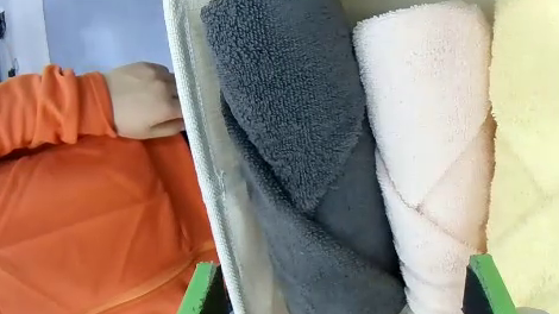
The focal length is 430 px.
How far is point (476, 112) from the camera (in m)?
0.20
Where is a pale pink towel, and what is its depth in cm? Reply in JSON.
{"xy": [424, 54], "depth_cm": 19.2}
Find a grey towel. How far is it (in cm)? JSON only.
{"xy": [277, 30], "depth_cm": 19.4}
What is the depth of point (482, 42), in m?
0.19
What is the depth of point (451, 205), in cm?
20.7
